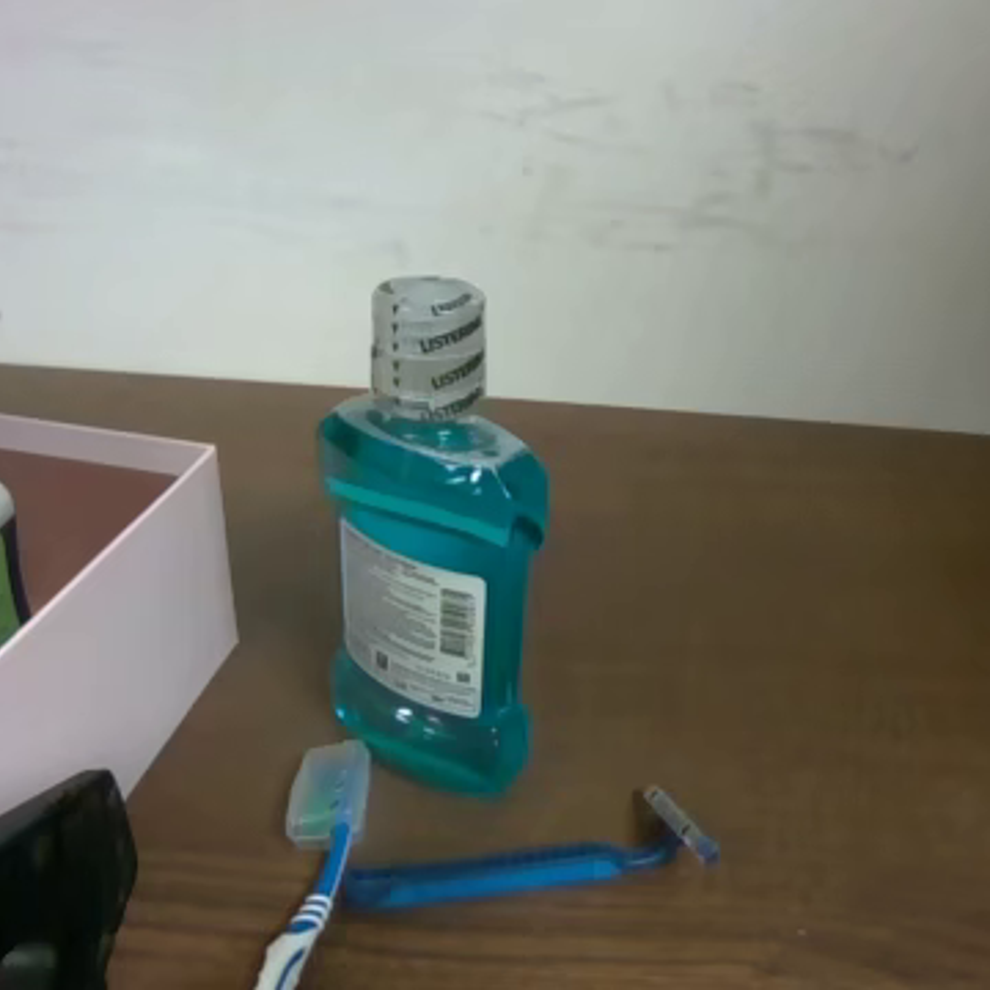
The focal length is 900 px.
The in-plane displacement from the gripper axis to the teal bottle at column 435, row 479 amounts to 0.04 m to the left and 0.03 m down.
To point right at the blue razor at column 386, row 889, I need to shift 0.05 m to the left and 0.15 m down.
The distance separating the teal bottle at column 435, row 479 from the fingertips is 0.17 m.
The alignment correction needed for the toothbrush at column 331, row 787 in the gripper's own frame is 0.08 m to the left and 0.15 m down.
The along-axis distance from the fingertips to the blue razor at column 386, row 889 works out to 0.12 m.
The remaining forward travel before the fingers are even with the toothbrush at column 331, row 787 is 0.16 m.
